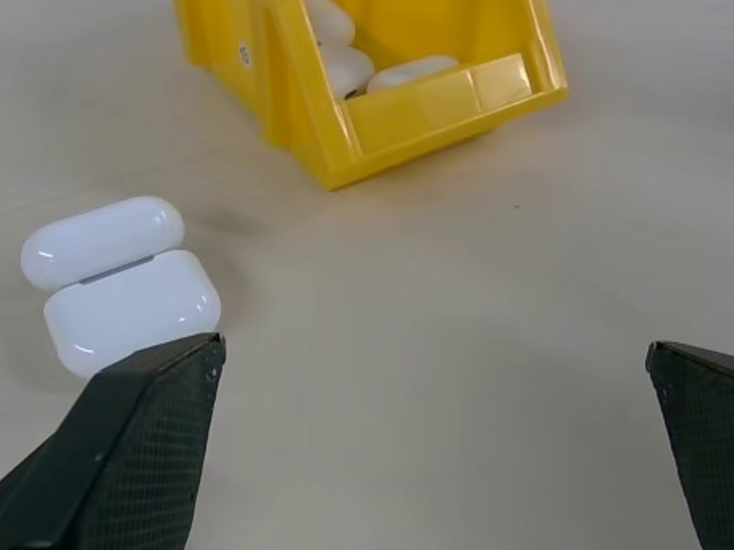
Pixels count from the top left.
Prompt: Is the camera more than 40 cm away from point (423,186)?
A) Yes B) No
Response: B

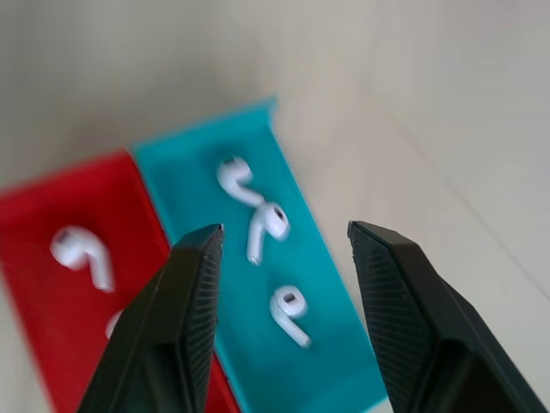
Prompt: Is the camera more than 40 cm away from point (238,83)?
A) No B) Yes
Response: A

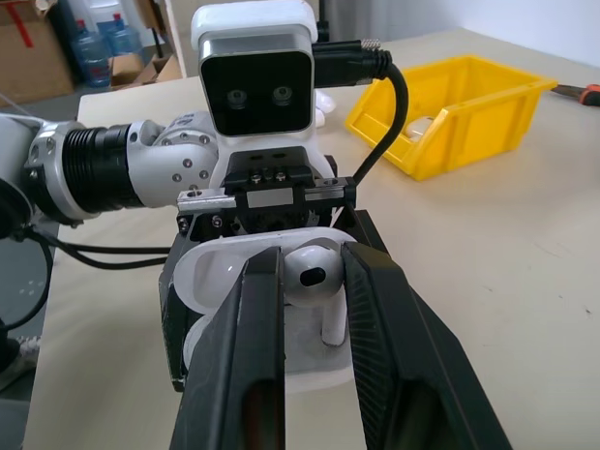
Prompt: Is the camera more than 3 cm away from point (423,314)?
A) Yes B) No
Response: A

